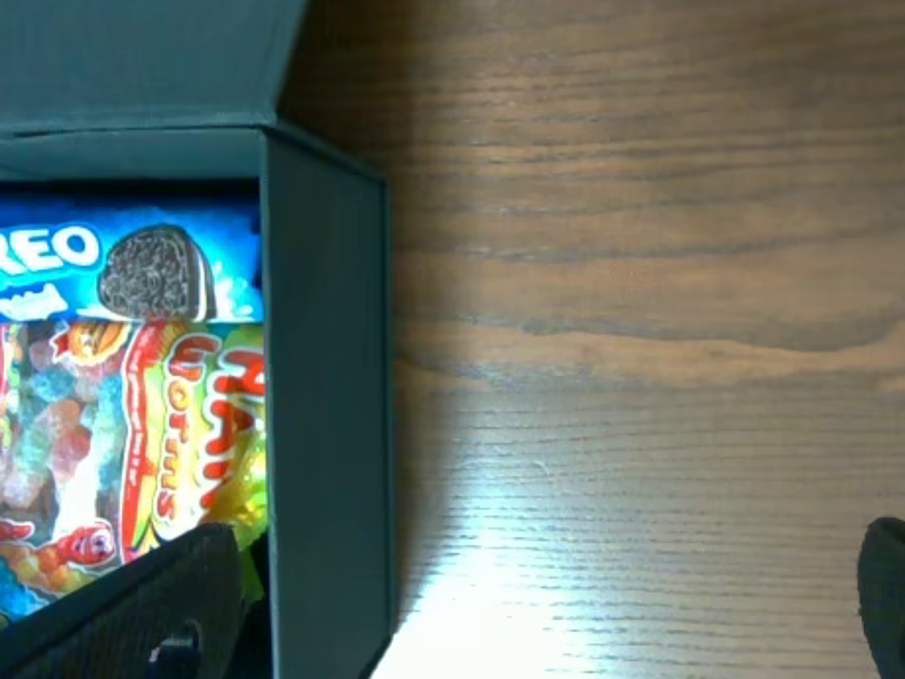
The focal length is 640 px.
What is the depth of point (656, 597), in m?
0.24
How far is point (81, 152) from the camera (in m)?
0.18
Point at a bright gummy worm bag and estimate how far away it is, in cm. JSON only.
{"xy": [95, 418], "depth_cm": 23.0}
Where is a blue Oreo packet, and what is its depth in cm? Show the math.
Location: (28, 254)
Edge pixels: (90, 193), (90, 317)
Apparent span = 317 - 193 = 124 px
True span ~ 4.2 cm
Depth = focal length * true span / apparent span = 640 * 4.2 / 124 = 21.7 cm
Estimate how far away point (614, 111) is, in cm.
22.6
